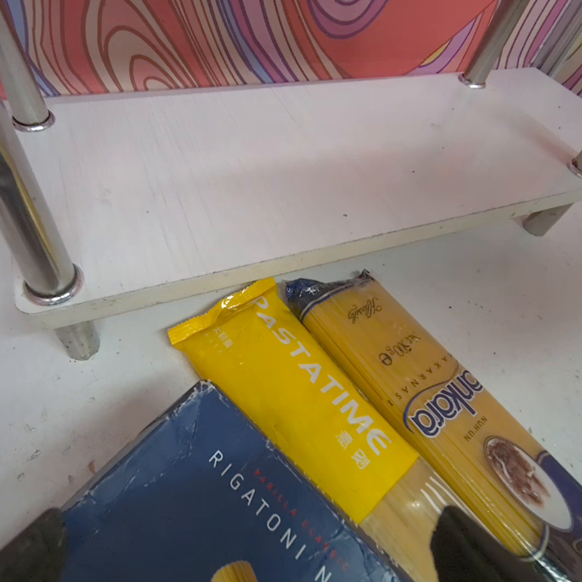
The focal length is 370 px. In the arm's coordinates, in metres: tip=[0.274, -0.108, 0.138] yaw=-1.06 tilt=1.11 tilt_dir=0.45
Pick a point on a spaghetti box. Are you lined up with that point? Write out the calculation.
Spaghetti box: at (217, 560)
Where the gripper would land, going straight down: (226, 564)
Error right in the image ≈ -0.003 m
Error up in the image ≈ 0.002 m
Image right, in the arm's axes = (cos(yaw), sin(yaw)) = (cos(-1.06), sin(-1.06)) = (0.489, -0.872)
Image up, in the arm's axes = (-sin(yaw), cos(yaw)) = (0.872, 0.489)
Move = error right · image right + error up · image up = -0.003 · (0.489, -0.872) + 0.002 · (0.872, 0.489) = (0.000, 0.004) m
Target = tip + move = (0.274, -0.108) + (0.000, 0.004) = (0.274, -0.104) m
Length of the move = √(0.000² + 0.004²) = 0.004 m
Lined up (within 0.02 m)? 0.004 < 0.02, so yes
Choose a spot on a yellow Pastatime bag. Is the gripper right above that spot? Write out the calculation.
Yellow Pastatime bag: at (250, 348)
Where the gripper would land, going straight down: (226, 564)
Error right in the image ≈ 0.015 m
Error up in the image ≈ 0.117 m
Image right, in the arm's axes = (cos(yaw), sin(yaw)) = (cos(-1.06), sin(-1.06)) = (0.489, -0.872)
Image up, in the arm's axes = (-sin(yaw), cos(yaw)) = (0.872, 0.489)
Move = error right · image right + error up · image up = 0.015 · (0.489, -0.872) + 0.117 · (0.872, 0.489) = (0.109, 0.044) m
Target = tip + move = (0.274, -0.108) + (0.109, 0.044) = (0.383, -0.064) m
Length of the move = √(0.109² + 0.044²) = 0.118 m
Lined up (within 0.02 m)? 0.118 ≥ 0.02, so no
